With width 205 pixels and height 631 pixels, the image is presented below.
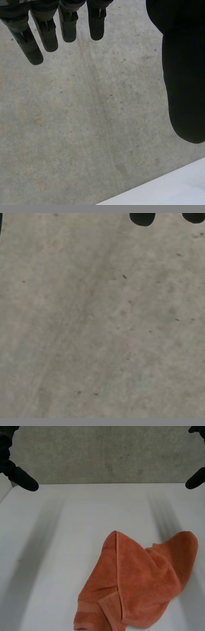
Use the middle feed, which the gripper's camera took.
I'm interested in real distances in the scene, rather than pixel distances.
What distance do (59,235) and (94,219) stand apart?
0.087 meters

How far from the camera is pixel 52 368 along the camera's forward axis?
72.6 centimetres

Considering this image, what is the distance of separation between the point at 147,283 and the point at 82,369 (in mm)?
237

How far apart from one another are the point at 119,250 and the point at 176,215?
141 mm

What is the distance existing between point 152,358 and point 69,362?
18.5 centimetres

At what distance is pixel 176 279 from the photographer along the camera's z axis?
670 millimetres

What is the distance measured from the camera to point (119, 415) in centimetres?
67.5

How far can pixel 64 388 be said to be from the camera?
714mm

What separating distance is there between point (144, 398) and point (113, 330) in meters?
0.161

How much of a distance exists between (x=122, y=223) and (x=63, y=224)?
13.8 cm

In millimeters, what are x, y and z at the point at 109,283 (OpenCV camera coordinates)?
(17, -70, 708)

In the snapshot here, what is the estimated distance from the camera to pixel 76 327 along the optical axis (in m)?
0.719

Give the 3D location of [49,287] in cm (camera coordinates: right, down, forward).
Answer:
(-11.8, -6.2, 74.5)

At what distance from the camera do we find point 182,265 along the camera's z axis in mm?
669

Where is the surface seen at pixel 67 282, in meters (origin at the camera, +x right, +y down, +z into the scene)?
(-0.077, -0.074, 0.734)

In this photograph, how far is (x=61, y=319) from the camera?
2.397ft

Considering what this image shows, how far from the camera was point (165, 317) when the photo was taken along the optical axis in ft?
2.193

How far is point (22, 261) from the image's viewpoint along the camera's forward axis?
0.769m
